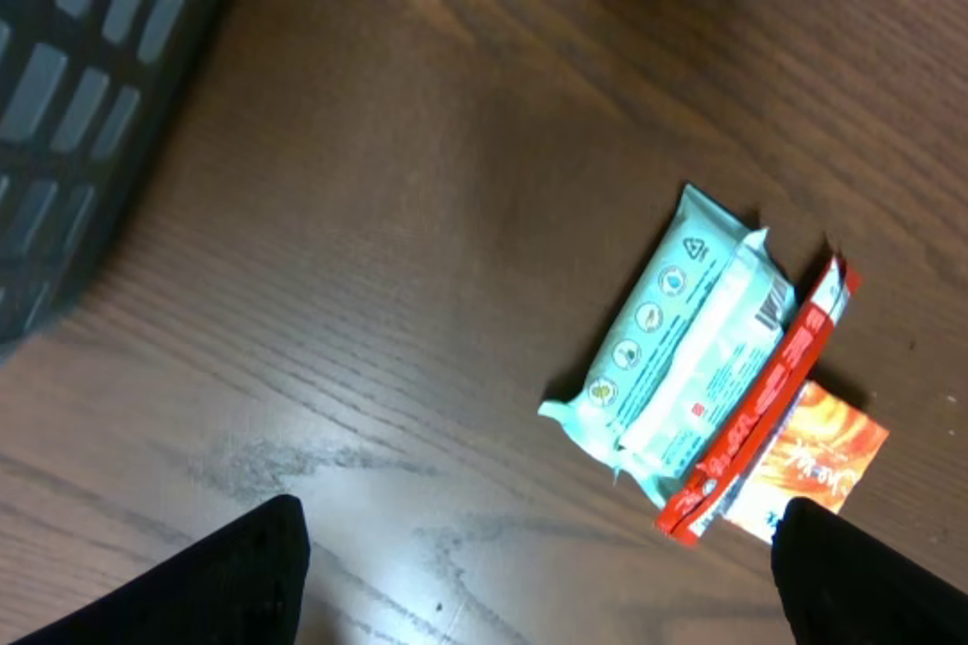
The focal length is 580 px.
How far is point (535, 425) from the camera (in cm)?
27.4
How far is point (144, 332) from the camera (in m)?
0.25
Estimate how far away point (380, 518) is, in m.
0.27
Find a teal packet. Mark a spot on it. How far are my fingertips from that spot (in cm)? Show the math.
Where the fingertips would meet: pixel (530, 529), depth ≈ 9.5 cm
Teal packet: pixel (694, 337), depth ≈ 25.3 cm
Ahead = object depth - fingertip depth = 25.3 - 9.5 = 15.8 cm
Right of the fingertips ≈ 7.0 cm
Down from the fingertips ≈ -2.8 cm
Total distance = √(ahead² + right² + down²) = √(15.8² + 7.0² + (-2.8)²) = 17.5 cm
